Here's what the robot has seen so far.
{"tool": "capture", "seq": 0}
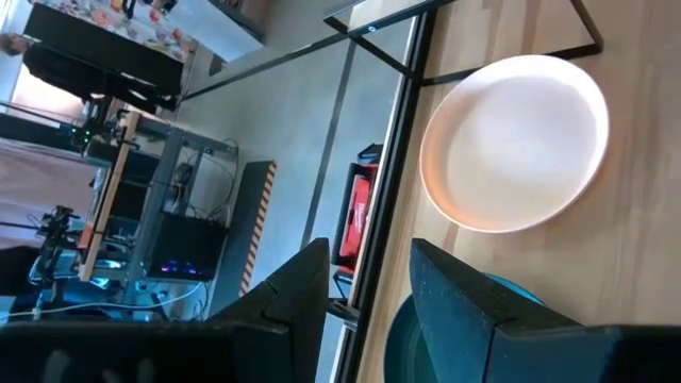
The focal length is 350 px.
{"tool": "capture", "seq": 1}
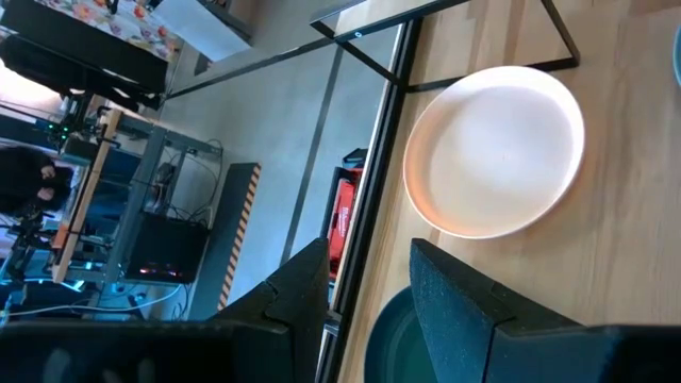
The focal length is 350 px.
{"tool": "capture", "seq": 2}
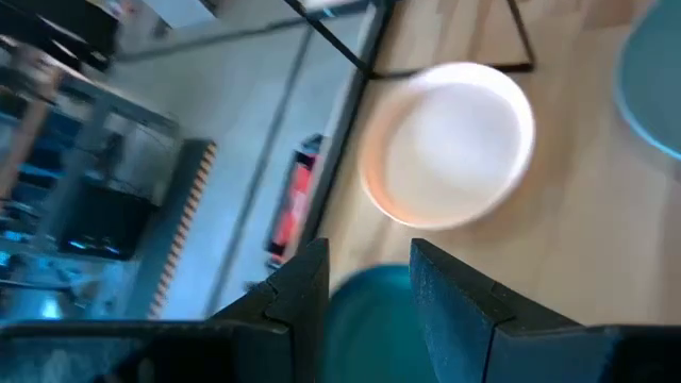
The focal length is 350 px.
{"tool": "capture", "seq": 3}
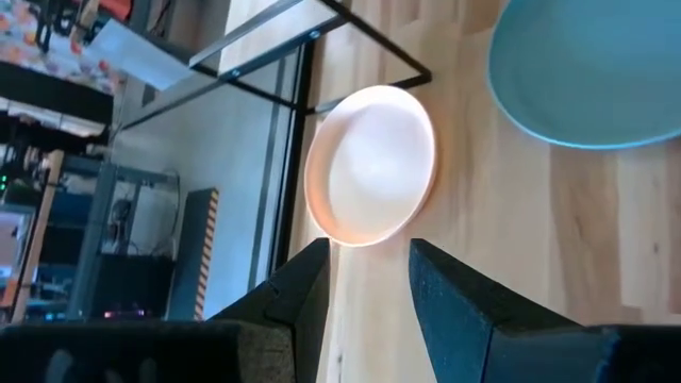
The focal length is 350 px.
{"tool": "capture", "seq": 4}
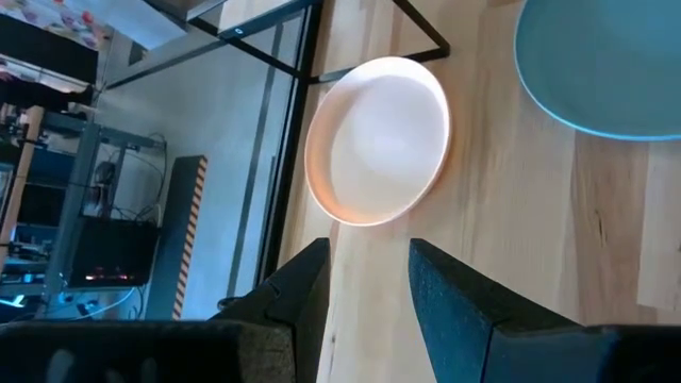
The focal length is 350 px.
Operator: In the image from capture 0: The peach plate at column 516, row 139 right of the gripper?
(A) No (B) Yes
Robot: (B) Yes
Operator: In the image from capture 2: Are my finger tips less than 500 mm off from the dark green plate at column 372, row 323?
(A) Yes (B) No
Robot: (A) Yes
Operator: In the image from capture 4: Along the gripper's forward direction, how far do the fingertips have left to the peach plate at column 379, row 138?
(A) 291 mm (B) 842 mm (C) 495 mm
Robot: (A) 291 mm
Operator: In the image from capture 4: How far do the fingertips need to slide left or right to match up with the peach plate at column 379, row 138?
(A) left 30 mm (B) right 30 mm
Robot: (B) right 30 mm
